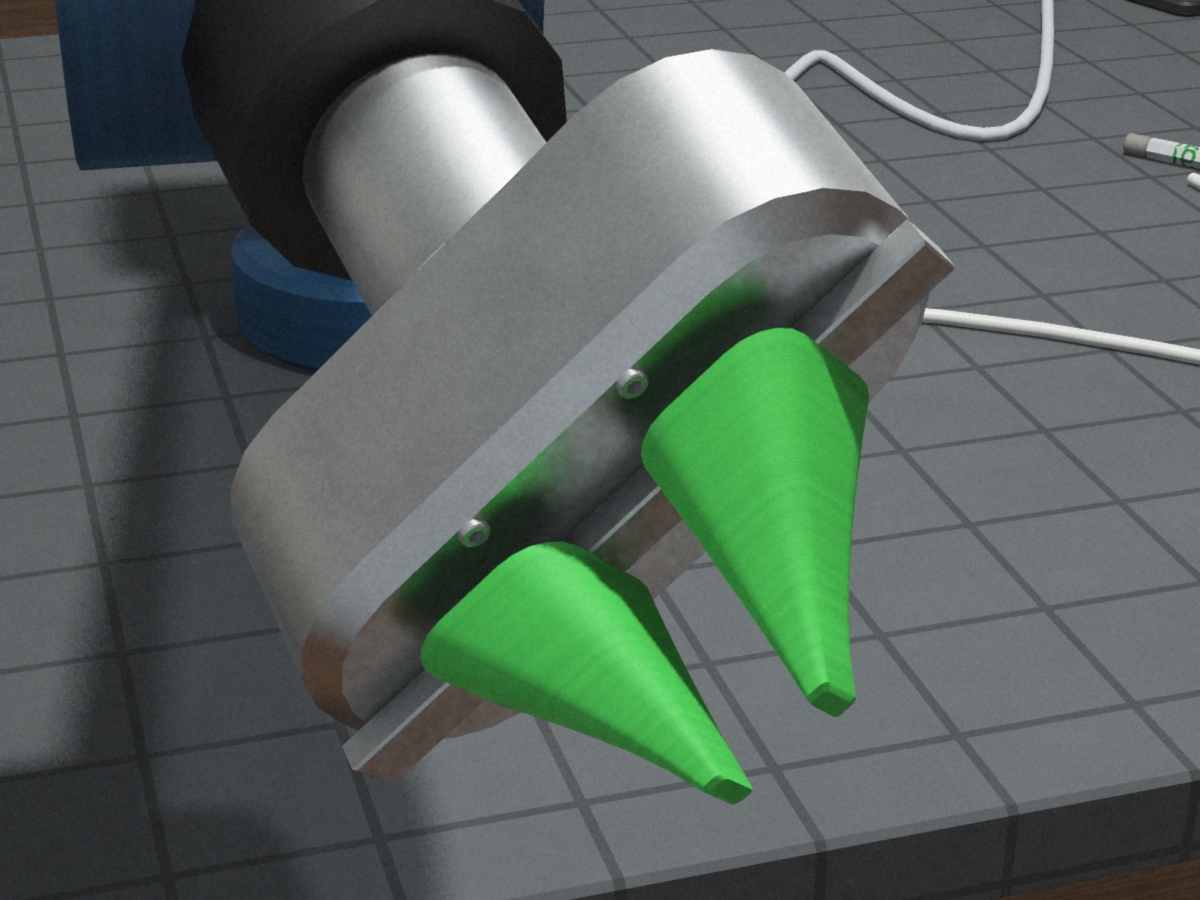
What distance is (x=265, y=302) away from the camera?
2.609 ft

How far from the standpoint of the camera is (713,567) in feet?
2.222

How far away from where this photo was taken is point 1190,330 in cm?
83.4

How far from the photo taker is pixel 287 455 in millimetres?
362

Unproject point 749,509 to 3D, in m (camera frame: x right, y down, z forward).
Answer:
(0.022, 0.009, 0.325)

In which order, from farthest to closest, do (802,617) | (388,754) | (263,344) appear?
(263,344) > (388,754) > (802,617)

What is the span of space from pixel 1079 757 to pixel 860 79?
559mm

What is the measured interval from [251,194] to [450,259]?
0.069 meters

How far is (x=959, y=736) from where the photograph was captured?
1.961ft

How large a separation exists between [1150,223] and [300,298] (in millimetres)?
368

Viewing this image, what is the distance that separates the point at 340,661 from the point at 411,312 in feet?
0.186

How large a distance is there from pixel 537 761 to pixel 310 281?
0.257 metres

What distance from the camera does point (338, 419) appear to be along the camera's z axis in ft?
1.174

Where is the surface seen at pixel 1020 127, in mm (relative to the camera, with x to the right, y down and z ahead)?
(193, -148, 1025)

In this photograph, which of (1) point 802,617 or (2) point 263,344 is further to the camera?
(2) point 263,344

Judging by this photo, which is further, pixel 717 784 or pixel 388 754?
pixel 388 754

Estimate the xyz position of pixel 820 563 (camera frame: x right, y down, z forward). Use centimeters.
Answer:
(3.2, 1.6, 32.4)

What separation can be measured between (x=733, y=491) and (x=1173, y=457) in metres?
0.450

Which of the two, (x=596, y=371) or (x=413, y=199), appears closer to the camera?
(x=596, y=371)

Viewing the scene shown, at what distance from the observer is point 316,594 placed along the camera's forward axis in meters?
0.348

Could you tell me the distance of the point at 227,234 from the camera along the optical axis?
0.917 meters

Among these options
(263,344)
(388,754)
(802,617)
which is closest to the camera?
(802,617)

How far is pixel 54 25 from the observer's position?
4.224 meters
